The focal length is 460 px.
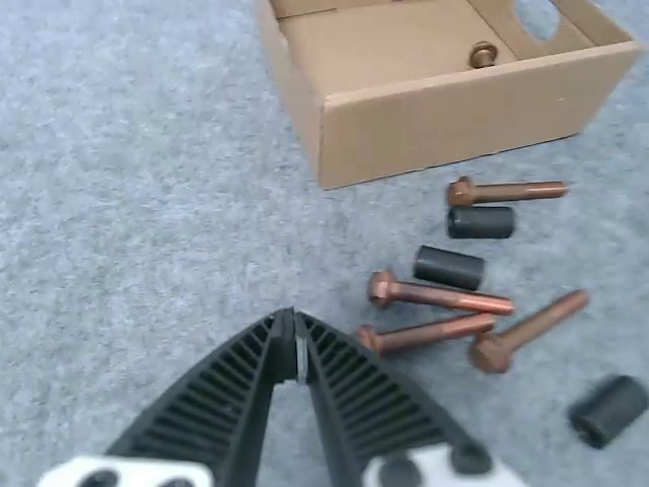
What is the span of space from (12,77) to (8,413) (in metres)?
0.245

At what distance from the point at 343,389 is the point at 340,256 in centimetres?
15.8

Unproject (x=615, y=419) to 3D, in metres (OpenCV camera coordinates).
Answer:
(0.127, 0.077, 0.200)

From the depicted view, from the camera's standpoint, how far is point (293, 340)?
11.5 cm

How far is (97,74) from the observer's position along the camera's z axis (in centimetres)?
33.2

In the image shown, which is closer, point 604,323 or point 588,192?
point 604,323

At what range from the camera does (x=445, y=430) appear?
84mm

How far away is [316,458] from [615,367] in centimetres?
15.4

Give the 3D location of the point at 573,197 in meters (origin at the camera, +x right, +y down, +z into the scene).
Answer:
(0.155, -0.028, 0.284)

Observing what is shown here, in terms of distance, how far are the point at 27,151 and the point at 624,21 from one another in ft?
1.567

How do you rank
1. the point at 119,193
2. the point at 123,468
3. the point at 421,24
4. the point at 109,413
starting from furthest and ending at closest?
1. the point at 421,24
2. the point at 119,193
3. the point at 109,413
4. the point at 123,468

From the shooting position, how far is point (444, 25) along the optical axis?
1.229ft

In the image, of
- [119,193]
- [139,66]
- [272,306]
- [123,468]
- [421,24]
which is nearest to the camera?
[123,468]

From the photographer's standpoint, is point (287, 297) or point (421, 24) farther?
point (421, 24)

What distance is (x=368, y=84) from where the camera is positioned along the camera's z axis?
1.090 ft

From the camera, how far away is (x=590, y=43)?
0.291 metres

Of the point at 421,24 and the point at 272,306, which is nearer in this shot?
the point at 272,306

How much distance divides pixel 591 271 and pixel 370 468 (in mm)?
230

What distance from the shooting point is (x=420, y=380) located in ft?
0.722

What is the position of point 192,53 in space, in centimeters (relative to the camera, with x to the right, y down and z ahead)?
(-9.9, -14.4, 34.9)

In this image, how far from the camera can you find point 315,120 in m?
0.240

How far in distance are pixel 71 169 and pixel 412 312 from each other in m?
0.220

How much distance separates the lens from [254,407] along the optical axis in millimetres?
96
